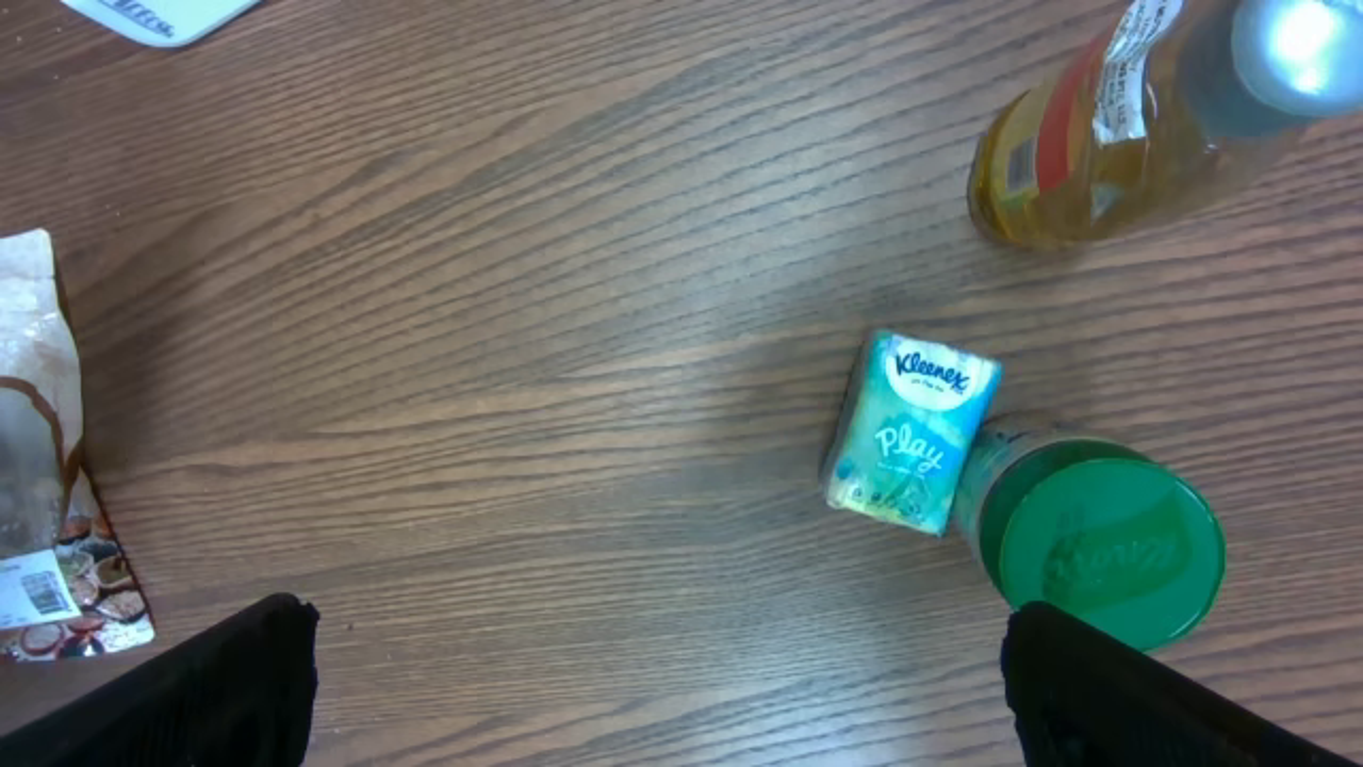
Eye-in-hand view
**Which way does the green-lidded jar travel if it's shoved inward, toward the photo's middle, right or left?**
Left

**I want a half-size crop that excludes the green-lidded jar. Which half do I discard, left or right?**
Right

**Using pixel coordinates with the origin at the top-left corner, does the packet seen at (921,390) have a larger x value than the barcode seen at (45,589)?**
Yes

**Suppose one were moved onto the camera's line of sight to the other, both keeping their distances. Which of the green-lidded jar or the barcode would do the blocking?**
The green-lidded jar

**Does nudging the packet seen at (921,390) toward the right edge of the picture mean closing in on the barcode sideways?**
No

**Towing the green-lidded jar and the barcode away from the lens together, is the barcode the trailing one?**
No

